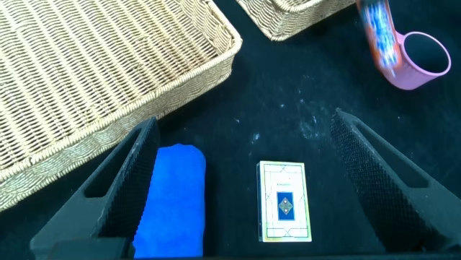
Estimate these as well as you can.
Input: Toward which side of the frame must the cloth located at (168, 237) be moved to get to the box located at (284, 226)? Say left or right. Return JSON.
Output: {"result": "right"}
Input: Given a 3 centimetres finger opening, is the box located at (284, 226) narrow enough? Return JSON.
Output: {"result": false}
